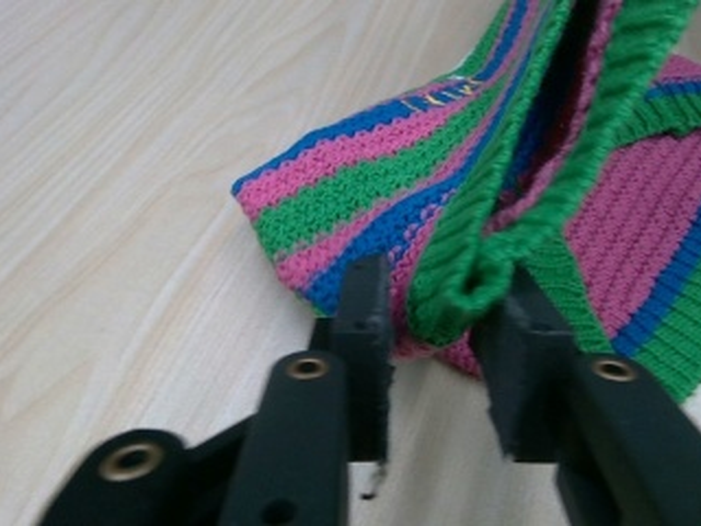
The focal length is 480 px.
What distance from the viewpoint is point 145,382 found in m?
0.149

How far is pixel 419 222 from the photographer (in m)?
0.110

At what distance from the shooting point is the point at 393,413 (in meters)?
0.131

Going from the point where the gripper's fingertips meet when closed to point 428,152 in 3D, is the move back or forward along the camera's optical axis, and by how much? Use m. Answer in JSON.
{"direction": "forward", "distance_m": 0.030}

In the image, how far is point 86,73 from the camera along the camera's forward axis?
0.253m

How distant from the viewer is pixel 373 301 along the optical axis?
0.270 feet

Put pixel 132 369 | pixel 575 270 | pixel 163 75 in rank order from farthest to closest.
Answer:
1. pixel 163 75
2. pixel 132 369
3. pixel 575 270

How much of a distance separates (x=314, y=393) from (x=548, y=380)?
0.121 feet

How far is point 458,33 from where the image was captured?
0.744 ft

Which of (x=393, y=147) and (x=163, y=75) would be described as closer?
(x=393, y=147)

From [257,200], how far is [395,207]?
4.3cm

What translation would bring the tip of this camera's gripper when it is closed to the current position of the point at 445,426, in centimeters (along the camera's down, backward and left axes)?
(3.8, -1.5, -0.6)

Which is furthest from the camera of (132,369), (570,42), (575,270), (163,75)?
(163,75)

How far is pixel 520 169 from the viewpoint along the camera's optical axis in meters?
0.123

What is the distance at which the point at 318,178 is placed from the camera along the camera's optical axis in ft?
0.457

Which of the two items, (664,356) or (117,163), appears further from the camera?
(117,163)

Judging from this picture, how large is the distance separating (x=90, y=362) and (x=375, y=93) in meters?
0.152

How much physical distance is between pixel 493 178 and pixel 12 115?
0.249m

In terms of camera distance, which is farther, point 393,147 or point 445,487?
point 393,147

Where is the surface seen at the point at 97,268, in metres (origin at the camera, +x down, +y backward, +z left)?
(0.002, -0.178, 0.091)

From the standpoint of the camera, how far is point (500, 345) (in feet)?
0.268

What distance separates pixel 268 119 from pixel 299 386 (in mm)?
167

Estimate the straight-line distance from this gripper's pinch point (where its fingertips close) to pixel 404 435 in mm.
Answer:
43

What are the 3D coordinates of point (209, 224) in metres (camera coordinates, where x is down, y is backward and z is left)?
(-0.014, -0.181, 0.052)

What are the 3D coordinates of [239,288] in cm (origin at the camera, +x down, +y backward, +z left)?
(0.8, -16.3, 3.7)

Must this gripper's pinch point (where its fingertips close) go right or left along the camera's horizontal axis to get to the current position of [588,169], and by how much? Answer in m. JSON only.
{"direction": "right", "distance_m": 0.027}

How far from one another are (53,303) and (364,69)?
0.159 metres
